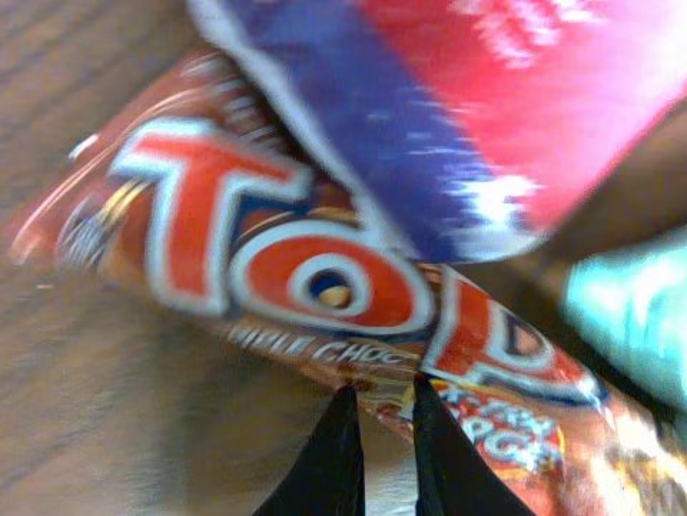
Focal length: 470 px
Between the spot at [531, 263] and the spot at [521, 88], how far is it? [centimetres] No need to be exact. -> 6 cm.
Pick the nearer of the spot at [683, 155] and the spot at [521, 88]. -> The spot at [521, 88].
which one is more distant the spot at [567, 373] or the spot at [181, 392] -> The spot at [181, 392].
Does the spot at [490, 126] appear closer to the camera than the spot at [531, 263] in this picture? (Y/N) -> Y.
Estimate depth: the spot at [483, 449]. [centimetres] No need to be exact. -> 9 cm.
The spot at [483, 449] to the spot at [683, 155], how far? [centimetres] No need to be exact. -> 9 cm.
